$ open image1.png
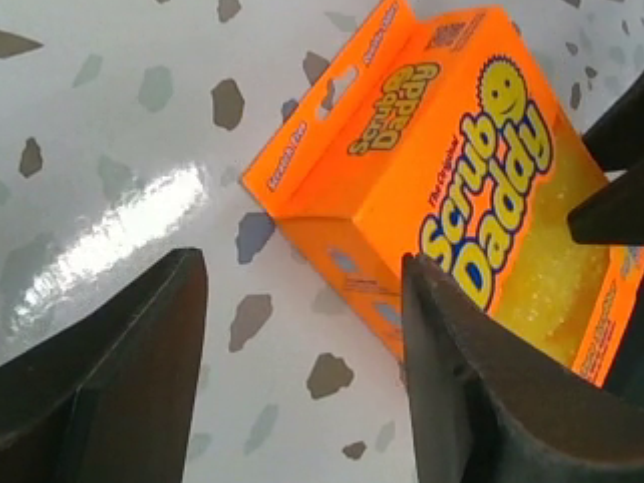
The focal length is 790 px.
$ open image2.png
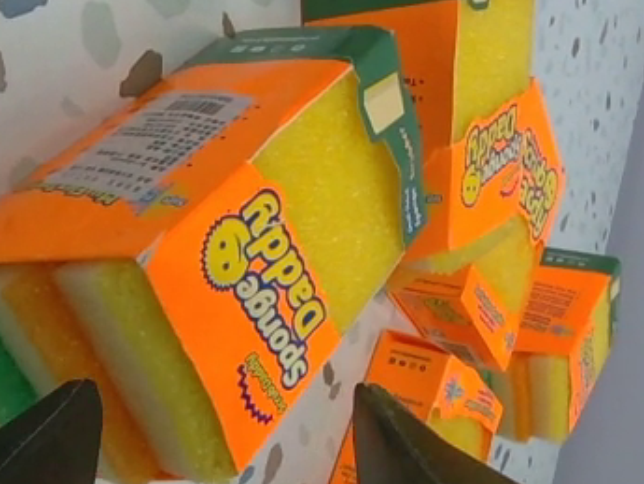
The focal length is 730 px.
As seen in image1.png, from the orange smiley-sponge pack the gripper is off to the left.
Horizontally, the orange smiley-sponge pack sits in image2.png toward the left.
